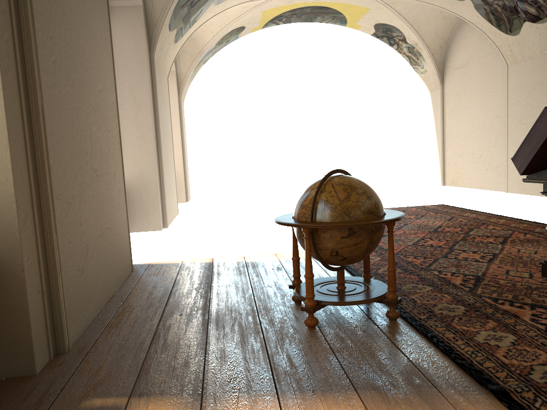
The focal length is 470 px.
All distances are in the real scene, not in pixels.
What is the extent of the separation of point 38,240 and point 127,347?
119 cm

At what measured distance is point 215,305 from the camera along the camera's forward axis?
526cm

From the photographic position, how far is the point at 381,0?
17515 mm

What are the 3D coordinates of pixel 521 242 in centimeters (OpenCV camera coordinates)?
(401, 45, 766)

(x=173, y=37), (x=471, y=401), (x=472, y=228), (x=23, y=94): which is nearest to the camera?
(x=471, y=401)

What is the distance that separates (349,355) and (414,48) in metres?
19.1

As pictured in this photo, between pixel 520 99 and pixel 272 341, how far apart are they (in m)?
14.3

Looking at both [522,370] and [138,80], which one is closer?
[522,370]

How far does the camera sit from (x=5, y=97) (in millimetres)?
3487

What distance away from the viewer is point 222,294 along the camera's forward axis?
5664 mm

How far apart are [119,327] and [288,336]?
171 centimetres

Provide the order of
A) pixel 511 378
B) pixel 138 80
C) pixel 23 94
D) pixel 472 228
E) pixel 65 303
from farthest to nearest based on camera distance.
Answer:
pixel 138 80
pixel 472 228
pixel 65 303
pixel 23 94
pixel 511 378

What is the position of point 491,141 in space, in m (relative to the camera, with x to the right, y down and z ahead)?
(7.83, -2.62, 17.03)

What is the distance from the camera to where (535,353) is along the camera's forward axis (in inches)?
139

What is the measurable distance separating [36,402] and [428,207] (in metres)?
11.5

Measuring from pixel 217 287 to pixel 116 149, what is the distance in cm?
247

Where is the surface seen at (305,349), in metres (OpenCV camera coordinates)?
(0.27, 1.12, 3.91)

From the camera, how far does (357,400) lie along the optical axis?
305 centimetres

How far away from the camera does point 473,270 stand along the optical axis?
6.03 m

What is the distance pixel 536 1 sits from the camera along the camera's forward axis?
42.8 feet

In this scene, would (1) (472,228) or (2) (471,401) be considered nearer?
(2) (471,401)

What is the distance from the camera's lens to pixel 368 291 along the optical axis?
4617 mm
